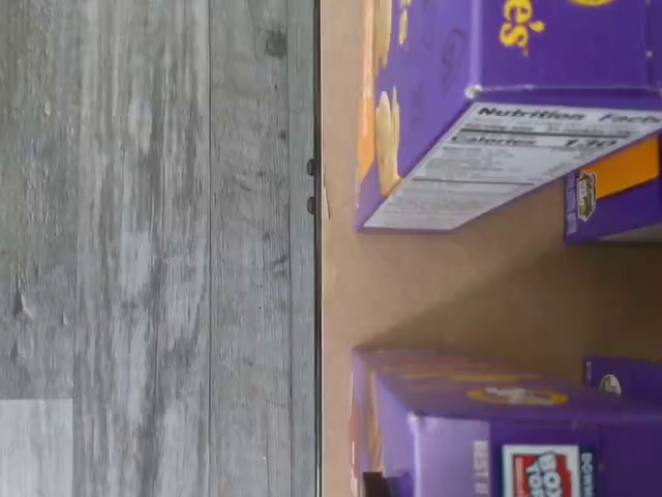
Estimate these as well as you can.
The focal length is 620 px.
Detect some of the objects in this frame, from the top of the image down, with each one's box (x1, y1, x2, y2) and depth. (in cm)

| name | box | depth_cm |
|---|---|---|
| purple cracker box | [357, 0, 662, 231] | 11.5 |
| purple cracker box | [584, 356, 662, 406] | 26.6 |

